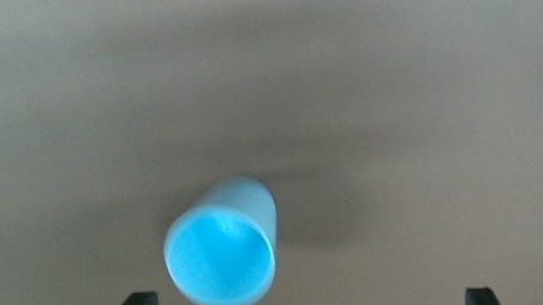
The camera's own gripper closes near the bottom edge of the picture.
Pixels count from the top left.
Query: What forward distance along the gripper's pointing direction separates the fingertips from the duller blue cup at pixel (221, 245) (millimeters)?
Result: approximately 261 millimeters
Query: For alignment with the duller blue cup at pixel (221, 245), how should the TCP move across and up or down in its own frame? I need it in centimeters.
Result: left: 9.3 centimeters, then down: 8.6 centimeters
